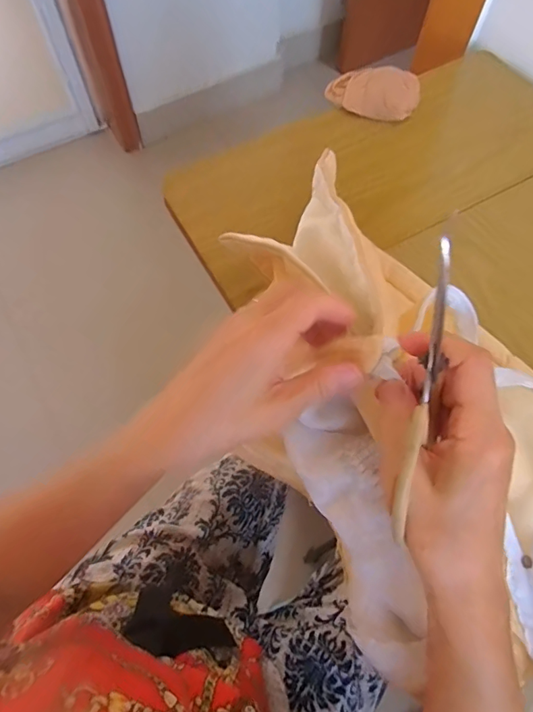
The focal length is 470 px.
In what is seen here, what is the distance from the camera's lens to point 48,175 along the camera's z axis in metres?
1.54

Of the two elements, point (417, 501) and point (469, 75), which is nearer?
point (417, 501)

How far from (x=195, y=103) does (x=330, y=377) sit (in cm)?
152.5

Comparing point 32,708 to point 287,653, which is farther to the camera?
point 287,653

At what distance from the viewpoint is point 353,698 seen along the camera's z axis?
48.9cm

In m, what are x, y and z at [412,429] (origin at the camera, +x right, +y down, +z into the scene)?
(0.067, 0.034, 0.214)

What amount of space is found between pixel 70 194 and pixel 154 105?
0.41m

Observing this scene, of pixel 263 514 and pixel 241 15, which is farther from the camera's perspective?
pixel 241 15

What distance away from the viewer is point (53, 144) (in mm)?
1504

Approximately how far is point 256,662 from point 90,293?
1567mm

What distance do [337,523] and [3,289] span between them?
1757 millimetres

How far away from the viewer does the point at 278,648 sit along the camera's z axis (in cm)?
51.1

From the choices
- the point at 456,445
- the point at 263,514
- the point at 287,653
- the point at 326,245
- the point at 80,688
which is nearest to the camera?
the point at 456,445

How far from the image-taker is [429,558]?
210 mm

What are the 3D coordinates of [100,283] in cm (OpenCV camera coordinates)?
(-63.2, -27.5, 177.7)

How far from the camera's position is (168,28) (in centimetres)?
130.1

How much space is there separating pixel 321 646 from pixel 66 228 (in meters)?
1.56

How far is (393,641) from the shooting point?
27.5 cm

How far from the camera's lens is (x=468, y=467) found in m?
0.21

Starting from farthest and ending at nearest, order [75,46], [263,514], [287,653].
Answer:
1. [75,46]
2. [263,514]
3. [287,653]

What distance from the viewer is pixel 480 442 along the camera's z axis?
0.681 ft

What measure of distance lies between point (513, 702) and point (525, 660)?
0.281 ft

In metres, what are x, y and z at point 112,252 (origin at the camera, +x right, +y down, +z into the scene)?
(-0.568, -0.379, 1.724)
